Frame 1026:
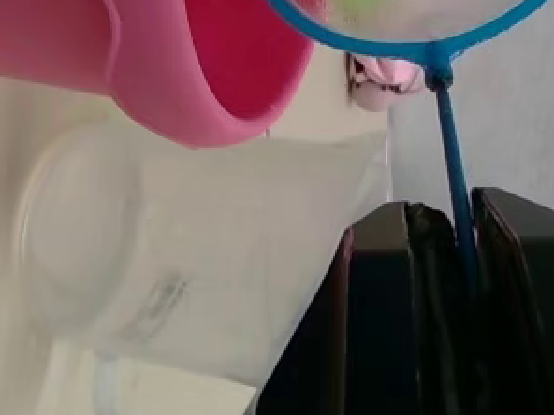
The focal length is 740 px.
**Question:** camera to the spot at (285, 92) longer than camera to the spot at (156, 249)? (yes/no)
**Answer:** no

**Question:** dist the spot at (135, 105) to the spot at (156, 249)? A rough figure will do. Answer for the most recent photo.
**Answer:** 12 centimetres

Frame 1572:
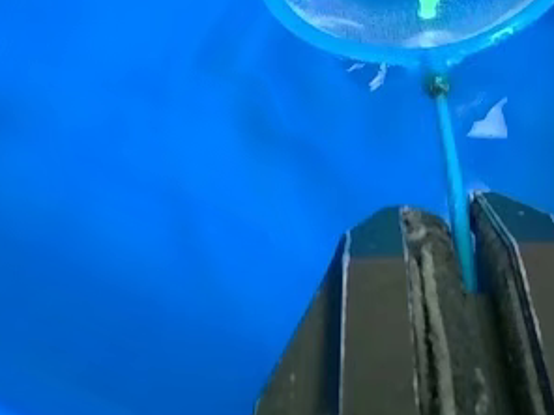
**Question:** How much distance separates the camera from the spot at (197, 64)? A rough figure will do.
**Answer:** 21 centimetres

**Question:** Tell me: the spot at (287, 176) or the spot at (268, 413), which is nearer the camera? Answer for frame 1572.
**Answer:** the spot at (268, 413)

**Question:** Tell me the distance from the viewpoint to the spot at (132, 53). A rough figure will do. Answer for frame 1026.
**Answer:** 14 centimetres

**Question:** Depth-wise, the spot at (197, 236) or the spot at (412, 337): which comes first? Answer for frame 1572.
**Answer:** the spot at (412, 337)

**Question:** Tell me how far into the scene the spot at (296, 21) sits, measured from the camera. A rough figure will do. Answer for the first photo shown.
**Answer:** 14 centimetres

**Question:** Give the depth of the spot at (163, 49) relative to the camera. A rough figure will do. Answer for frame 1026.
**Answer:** 14 centimetres

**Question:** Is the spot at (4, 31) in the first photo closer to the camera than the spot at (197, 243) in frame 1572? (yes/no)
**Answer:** yes

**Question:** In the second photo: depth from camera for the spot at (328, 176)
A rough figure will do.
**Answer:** 19 centimetres

